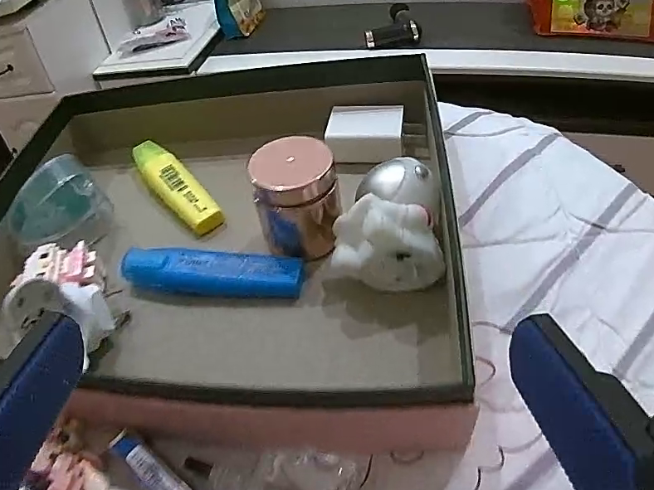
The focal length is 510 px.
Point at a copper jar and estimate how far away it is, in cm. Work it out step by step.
Pixel: (294, 207)
Endpoints: (285, 136), (307, 260)
Size in pixels = √((307 - 285)² + (260 - 136)²) = 126 px
True size ≈ 6.7 cm
Depth = focal length · true size / size in pixels = 510 · 6.7 / 126 = 27.1 cm
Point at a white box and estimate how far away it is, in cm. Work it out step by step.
Pixel: (363, 127)
Endpoints: (363, 106), (364, 164)
Size in pixels = √((364 - 363)² + (164 - 106)²) = 58 px
True size ≈ 3.9 cm
Depth = focal length · true size / size in pixels = 510 · 3.9 / 58 = 34.3 cm
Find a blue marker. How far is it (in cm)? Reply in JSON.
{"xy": [211, 270], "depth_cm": 26.0}
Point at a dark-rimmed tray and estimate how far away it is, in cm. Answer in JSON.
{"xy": [457, 235], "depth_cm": 19.7}
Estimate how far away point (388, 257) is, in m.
0.227
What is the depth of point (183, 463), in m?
0.193
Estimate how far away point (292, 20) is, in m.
1.310
